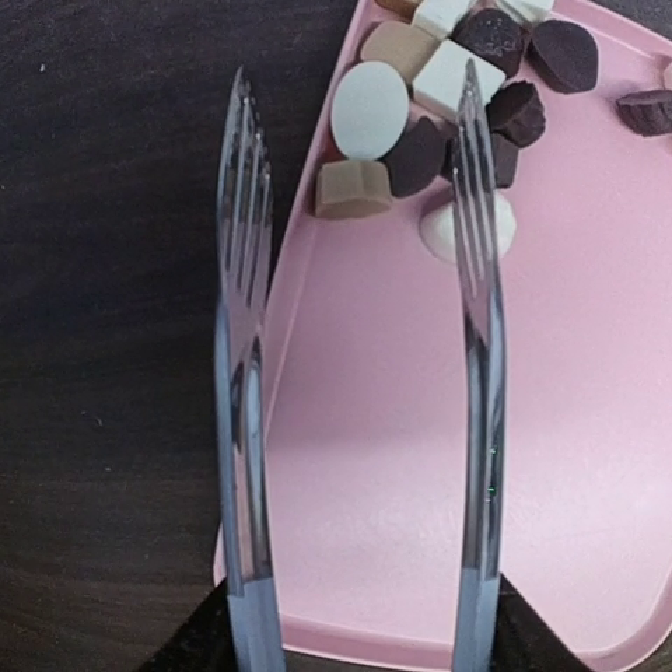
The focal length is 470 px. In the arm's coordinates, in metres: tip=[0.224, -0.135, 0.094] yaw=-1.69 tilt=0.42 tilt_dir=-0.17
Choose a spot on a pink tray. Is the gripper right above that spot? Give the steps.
Pink tray: pixel (641, 262)
Spot straight below the gripper: (359, 484)
Gap right in the image ≈ 0.120 m
Gap up in the image ≈ 0.090 m
Image right, in the arm's axes = (cos(yaw), sin(yaw)) = (cos(-1.69), sin(-1.69)) = (-0.119, -0.993)
Image up, in the arm's axes = (-sin(yaw), cos(yaw)) = (0.993, -0.119)
Move = gap right × image right + gap up × image up = 0.120 × (-0.119, -0.993) + 0.090 × (0.993, -0.119) = (0.075, -0.130) m
Target = tip + move = (0.224, -0.135) + (0.075, -0.130) = (0.299, -0.265) m
Distance to move = √(0.075² + (-0.130)²) = 0.150 m
Lined up (within 0.02 m)? 0.150 ≥ 0.02, so no
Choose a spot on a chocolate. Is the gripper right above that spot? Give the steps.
Chocolate: pixel (563, 52)
Spot straight below the gripper: (359, 484)
Gap right in the image ≈ 0.081 m
Gap up in the image ≈ 0.172 m
Image right, in the arm's axes = (cos(yaw), sin(yaw)) = (cos(-1.69), sin(-1.69)) = (-0.119, -0.993)
Image up, in the arm's axes = (-sin(yaw), cos(yaw)) = (0.993, -0.119)
Move = gap right × image right + gap up × image up = 0.081 × (-0.119, -0.993) + 0.172 × (0.993, -0.119) = (0.161, -0.101) m
Target = tip + move = (0.224, -0.135) + (0.161, -0.101) = (0.385, -0.236) m
Distance to move = √(0.161² + (-0.101)²) = 0.190 m
Lined up (within 0.02 m)? 0.190 ≥ 0.02, so no
